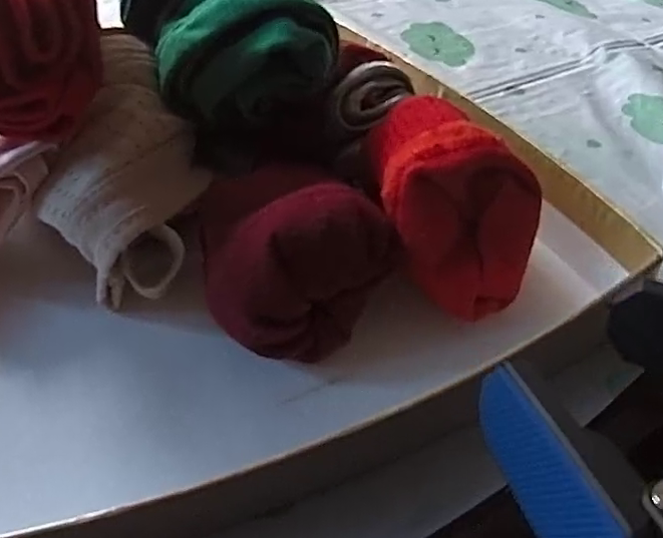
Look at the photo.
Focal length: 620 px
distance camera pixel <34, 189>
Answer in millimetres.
189 millimetres.
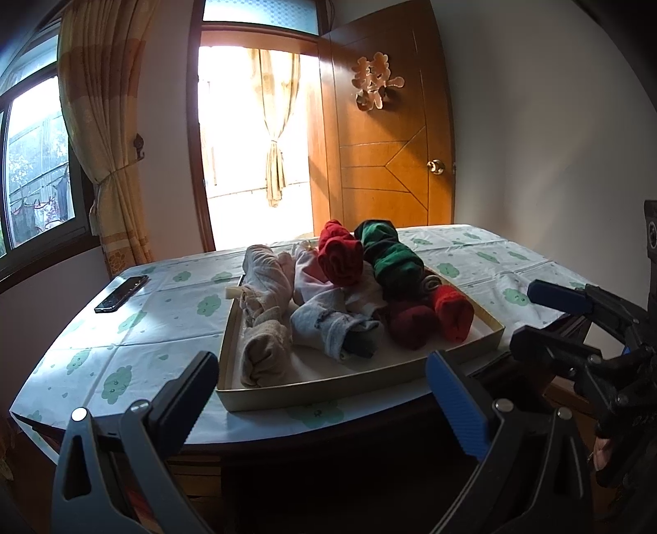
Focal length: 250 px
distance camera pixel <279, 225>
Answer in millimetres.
2846 millimetres.
